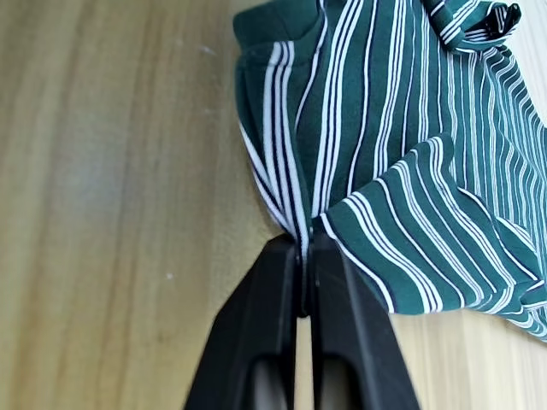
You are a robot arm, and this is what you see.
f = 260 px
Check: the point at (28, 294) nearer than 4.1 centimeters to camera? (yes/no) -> No.
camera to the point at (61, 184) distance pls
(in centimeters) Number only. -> 9.0
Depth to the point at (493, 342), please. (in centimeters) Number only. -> 21.4
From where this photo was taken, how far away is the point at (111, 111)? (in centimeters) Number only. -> 9.8
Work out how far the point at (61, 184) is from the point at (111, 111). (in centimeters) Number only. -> 3.2
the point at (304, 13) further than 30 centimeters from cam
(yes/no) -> No.
